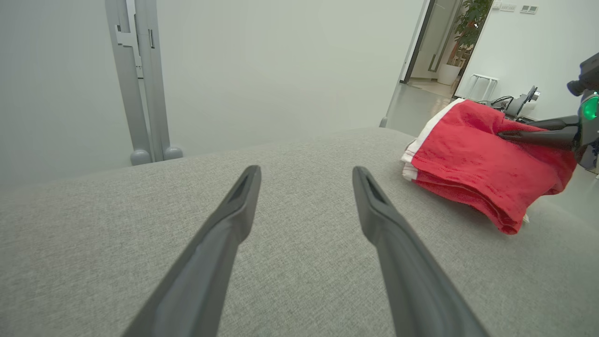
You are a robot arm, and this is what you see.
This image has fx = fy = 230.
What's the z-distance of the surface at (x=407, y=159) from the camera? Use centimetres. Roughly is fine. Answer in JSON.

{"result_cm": 32}

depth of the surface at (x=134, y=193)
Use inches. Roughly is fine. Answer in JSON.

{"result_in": 9}

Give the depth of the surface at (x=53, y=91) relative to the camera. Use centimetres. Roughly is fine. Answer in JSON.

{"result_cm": 40}

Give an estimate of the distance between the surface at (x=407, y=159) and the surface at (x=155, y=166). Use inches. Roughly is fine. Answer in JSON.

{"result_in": 13}

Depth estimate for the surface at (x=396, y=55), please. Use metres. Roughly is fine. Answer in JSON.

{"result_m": 0.94}

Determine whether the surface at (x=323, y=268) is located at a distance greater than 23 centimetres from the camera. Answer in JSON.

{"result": false}

